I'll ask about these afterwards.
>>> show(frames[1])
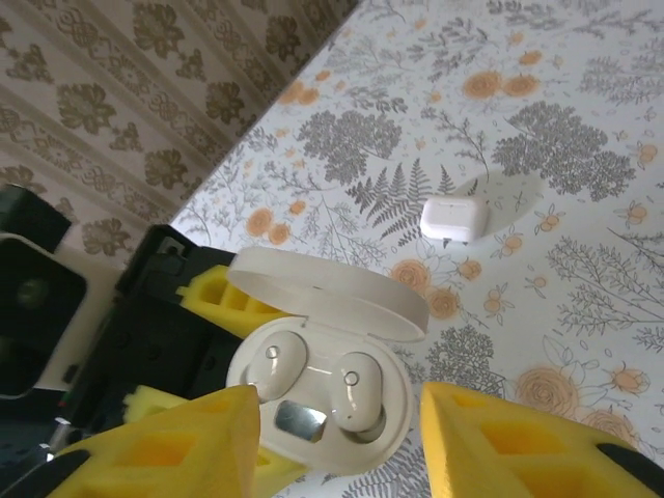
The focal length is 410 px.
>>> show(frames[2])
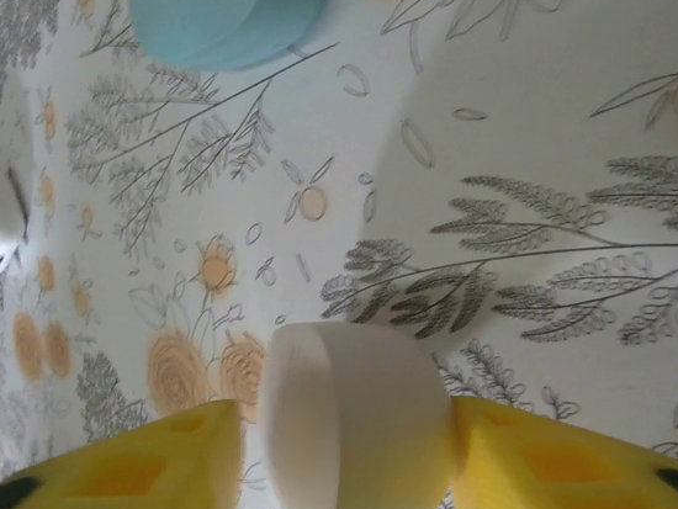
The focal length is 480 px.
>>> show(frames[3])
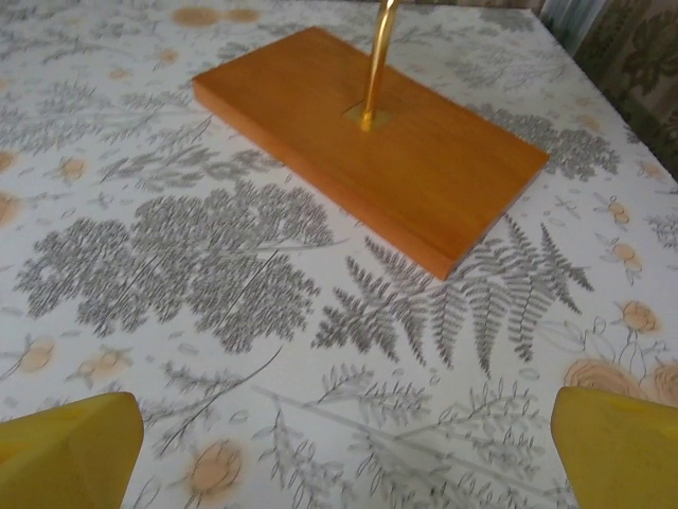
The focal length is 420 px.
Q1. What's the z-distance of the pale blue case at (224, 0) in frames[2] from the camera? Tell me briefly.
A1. Somewhere near 109 millimeters.

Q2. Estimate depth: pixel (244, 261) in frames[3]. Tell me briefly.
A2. Its depth is about 216 millimeters.

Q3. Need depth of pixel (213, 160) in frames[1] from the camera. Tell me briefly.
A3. About 682 millimeters from the camera.

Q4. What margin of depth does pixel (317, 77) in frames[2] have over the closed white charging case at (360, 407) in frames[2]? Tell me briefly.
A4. Around 41 millimeters, I think.

